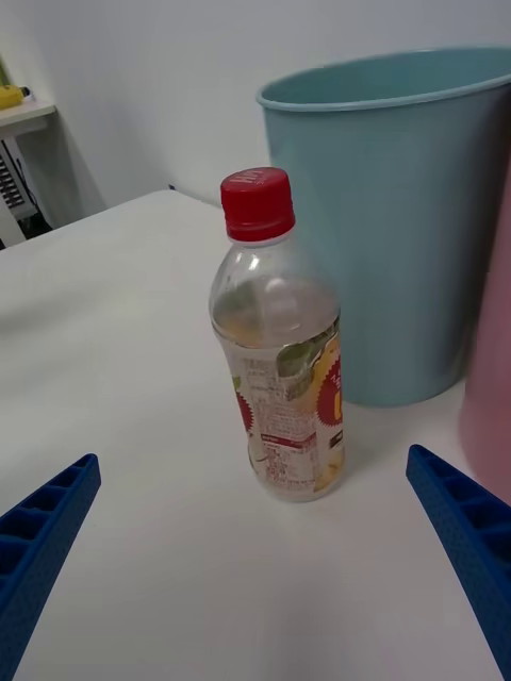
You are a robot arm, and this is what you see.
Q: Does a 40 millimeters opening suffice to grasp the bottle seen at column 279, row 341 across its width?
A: no
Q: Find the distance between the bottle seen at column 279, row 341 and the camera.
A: It's about 19.5 centimeters away.
